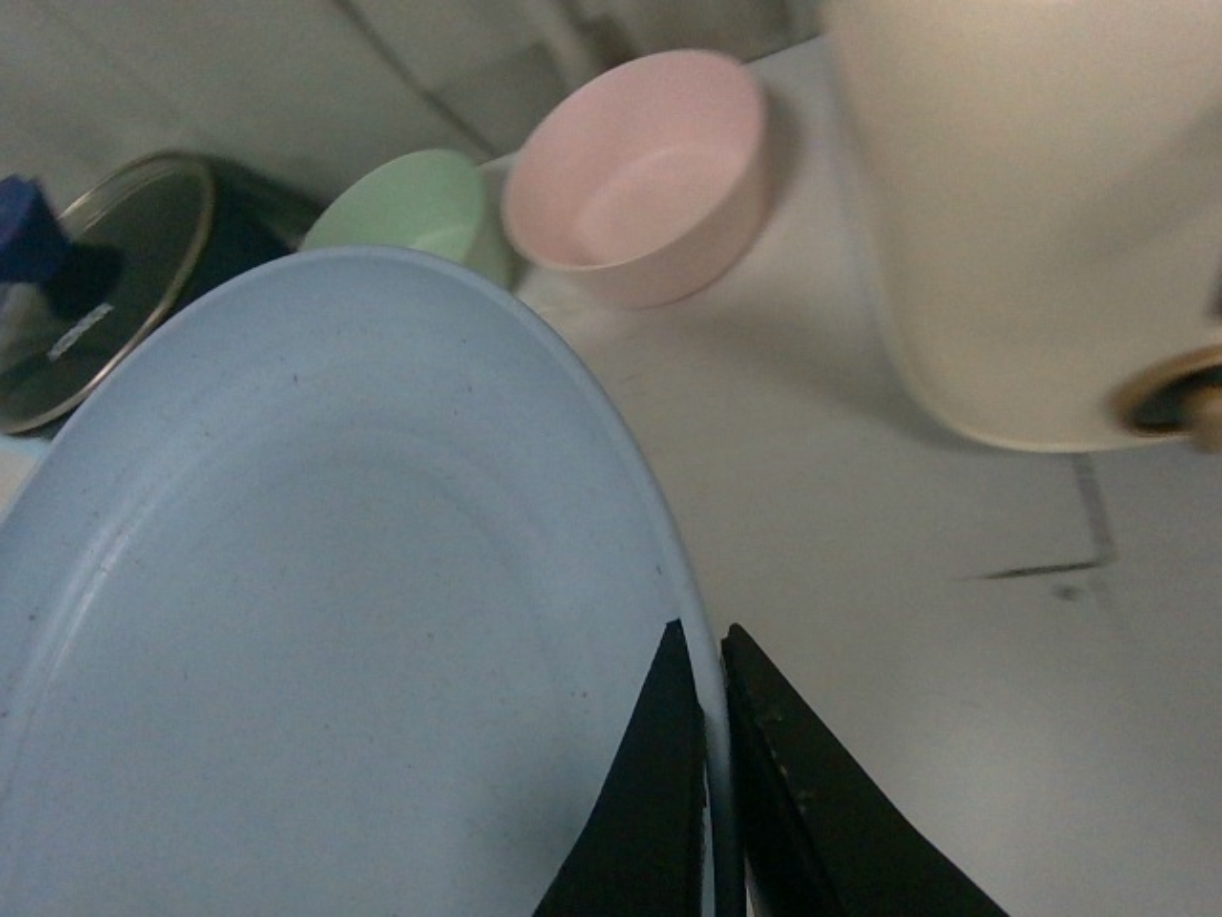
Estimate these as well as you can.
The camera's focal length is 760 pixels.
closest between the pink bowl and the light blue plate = the light blue plate
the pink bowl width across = 11 centimeters
